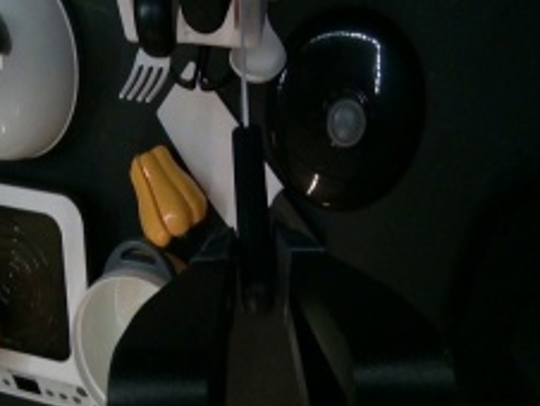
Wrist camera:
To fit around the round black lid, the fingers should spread 4.3 inches.
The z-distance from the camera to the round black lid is 9.9 inches.
